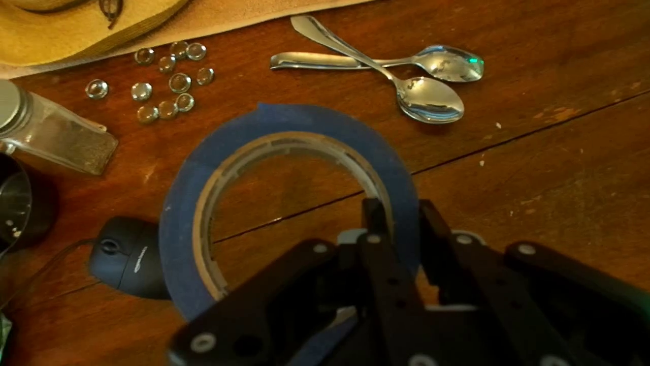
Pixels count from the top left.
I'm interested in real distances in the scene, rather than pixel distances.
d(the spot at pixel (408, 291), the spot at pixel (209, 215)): 0.09 m
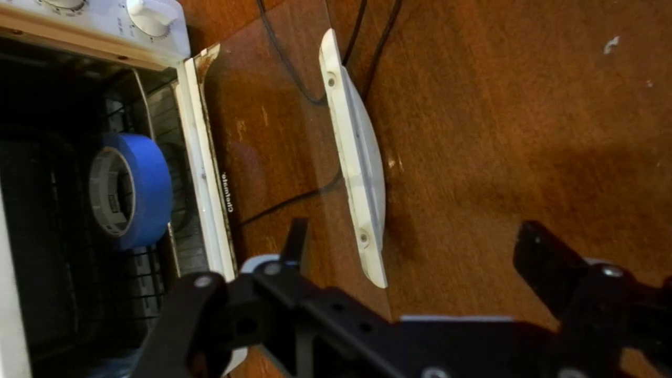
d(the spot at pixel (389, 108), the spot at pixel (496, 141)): 0.09 m
